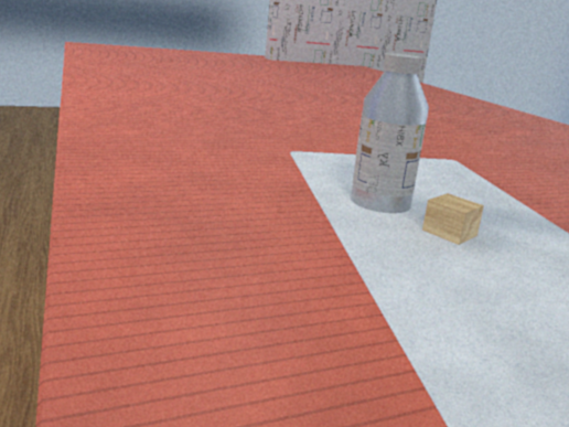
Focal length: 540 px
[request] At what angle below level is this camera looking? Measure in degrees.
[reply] 22 degrees
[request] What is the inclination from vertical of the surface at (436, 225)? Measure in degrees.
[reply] 0 degrees
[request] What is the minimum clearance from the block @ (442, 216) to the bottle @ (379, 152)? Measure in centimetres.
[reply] 3.1 cm
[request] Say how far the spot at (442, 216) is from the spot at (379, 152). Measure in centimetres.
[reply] 7.3 cm
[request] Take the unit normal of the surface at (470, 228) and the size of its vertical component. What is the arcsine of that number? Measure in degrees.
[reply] 0 degrees
